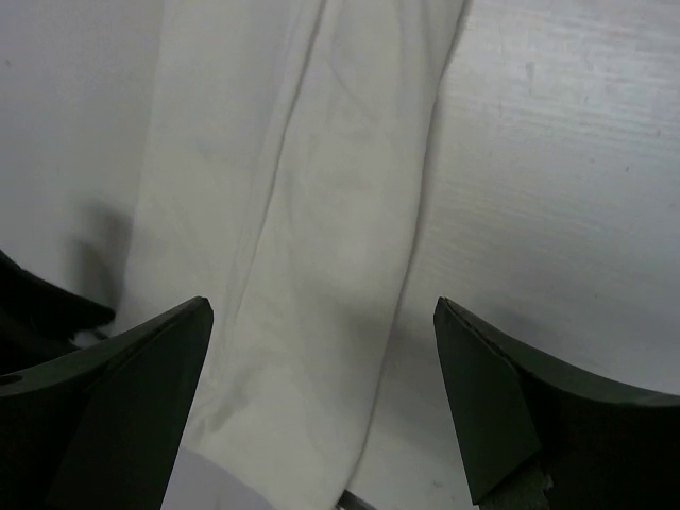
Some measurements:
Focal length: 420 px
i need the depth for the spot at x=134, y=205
32.0cm
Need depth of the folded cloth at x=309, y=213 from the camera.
25.1cm
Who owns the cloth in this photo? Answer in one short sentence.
I can't tell from the photo who owns the cloth.
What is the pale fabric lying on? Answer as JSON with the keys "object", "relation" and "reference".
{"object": "pale fabric", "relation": "on", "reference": "light-coloured flat surface"}
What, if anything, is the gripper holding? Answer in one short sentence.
The gripper doesn't appear to be holding anything between its open jaws.
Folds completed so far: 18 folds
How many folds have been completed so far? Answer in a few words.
18 folds
